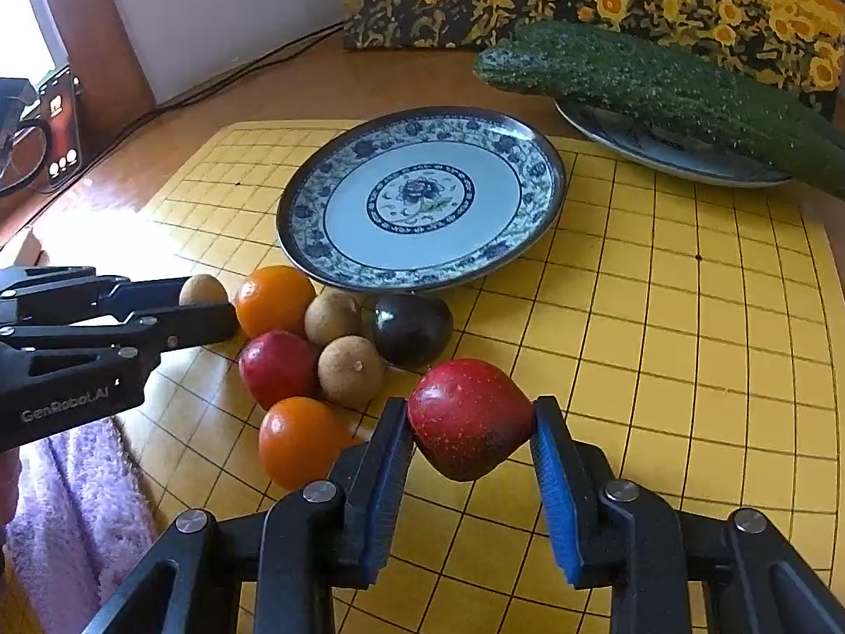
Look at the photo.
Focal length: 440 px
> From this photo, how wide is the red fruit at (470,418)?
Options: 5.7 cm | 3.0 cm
3.0 cm
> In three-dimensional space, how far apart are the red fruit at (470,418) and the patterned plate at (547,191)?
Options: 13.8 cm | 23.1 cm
13.8 cm
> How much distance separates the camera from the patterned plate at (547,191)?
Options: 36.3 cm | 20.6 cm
20.6 cm
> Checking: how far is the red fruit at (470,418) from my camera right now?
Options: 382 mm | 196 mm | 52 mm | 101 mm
101 mm
